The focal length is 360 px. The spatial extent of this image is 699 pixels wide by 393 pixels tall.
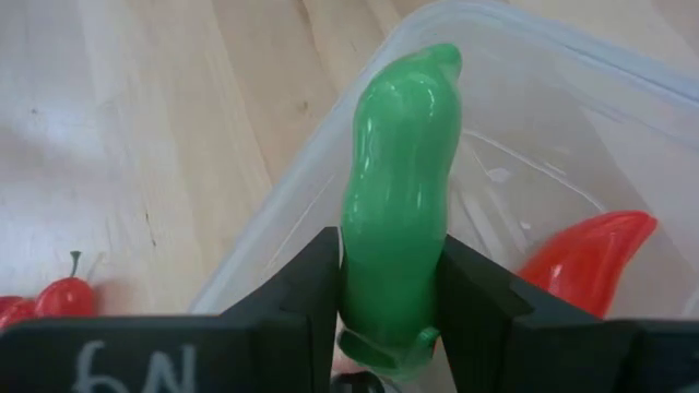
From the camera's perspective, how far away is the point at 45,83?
24.6 centimetres

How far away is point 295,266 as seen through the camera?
7.9 centimetres

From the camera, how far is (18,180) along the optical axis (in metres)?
0.230

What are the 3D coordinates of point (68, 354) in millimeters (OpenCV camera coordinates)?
(-27, 15, 34)

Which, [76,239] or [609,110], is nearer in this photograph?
[609,110]

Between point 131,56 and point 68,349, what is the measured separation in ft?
0.825

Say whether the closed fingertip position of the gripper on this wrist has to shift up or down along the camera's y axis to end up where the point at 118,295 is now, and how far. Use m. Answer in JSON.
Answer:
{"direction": "down", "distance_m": 0.036}

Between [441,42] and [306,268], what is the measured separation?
0.486 ft

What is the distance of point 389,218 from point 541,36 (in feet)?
0.465

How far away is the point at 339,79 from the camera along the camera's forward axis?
0.619 feet

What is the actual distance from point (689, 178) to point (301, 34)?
193 millimetres

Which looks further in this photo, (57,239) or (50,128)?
(50,128)

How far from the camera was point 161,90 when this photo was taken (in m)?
0.218

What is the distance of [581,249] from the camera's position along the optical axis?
121mm

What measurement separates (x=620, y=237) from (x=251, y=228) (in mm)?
155

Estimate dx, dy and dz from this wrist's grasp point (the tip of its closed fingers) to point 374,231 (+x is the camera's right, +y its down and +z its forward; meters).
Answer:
(-0.004, -0.010, -0.024)

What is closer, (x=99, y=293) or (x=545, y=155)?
(x=545, y=155)

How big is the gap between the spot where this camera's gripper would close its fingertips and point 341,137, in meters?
0.087

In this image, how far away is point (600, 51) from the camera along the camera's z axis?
0.158m

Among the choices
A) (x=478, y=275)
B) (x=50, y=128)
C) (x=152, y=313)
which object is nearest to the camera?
(x=478, y=275)

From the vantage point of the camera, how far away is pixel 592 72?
0.157 meters

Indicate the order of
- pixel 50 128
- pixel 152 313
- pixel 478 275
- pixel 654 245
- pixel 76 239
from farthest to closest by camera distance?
pixel 50 128 → pixel 76 239 → pixel 152 313 → pixel 654 245 → pixel 478 275

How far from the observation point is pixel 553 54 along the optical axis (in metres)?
0.163

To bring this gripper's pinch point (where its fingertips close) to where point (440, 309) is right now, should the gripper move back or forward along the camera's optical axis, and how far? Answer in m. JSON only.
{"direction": "back", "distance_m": 0.018}

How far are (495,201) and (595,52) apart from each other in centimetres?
8.2

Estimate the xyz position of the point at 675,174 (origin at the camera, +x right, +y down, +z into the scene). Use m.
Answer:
(0.131, -0.009, 0.140)

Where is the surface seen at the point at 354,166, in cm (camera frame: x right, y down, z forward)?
(0.2, -0.7, 8.9)
